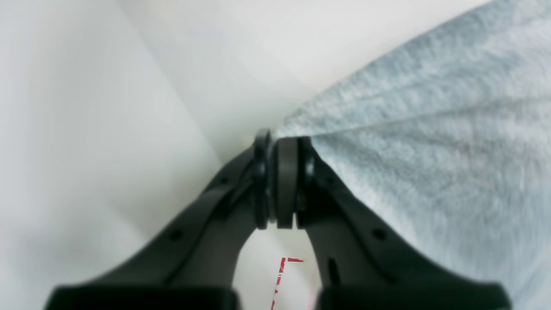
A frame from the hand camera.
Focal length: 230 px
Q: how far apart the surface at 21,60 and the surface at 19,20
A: 61 mm.
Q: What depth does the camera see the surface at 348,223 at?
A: 67 mm.
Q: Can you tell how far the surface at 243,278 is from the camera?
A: 540 mm.
